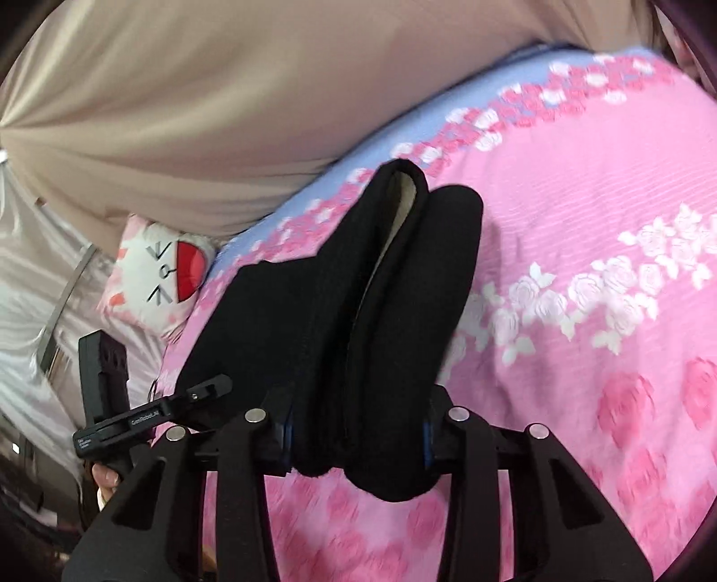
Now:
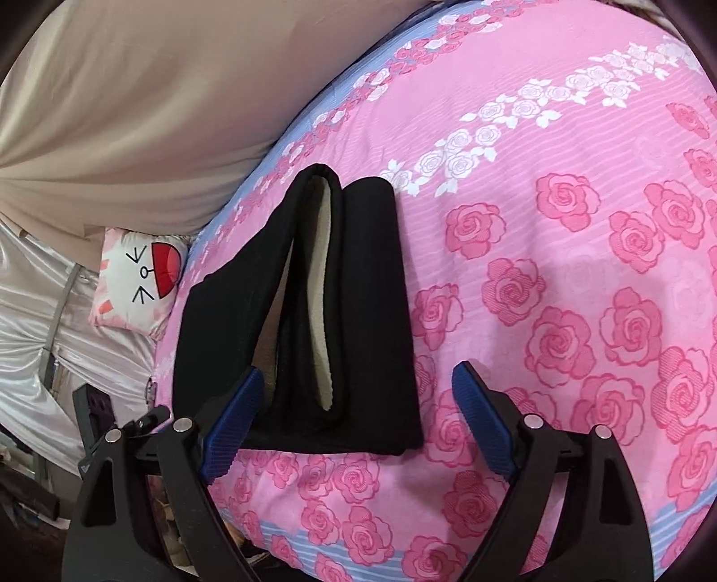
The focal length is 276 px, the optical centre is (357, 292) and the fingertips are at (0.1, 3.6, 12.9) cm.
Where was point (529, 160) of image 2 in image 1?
[685, 333]
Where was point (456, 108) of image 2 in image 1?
[611, 215]
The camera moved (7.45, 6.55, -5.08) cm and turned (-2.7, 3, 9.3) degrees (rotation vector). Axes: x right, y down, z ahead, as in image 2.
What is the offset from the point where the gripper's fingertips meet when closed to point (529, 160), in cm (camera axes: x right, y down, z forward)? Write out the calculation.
Same point in image 1: (685, 333)
Lens distortion: too large to triangulate
Depth by eye ≈ 12.0 cm
Right of the camera ≈ 9.7 cm
Down from the camera ≈ -7.5 cm
From the fingertips = (right, down, depth) - fingertips = (9.7, -7.5, 12.0) - (0.1, 3.6, 12.9) = (9.6, -11.1, -0.9) cm
Between the fingers? no
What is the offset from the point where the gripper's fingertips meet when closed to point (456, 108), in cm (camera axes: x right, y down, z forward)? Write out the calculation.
Same point in image 1: (611, 215)
Lens distortion: too large to triangulate
Depth by eye ≈ 17.8 cm
Right of the camera ≈ 8.1 cm
Down from the camera ≈ -15.1 cm
From the fingertips = (right, down, depth) - fingertips = (8.1, -15.1, 17.8) - (0.1, 3.6, 12.9) = (8.0, -18.7, 4.9) cm
Between the fingers? no
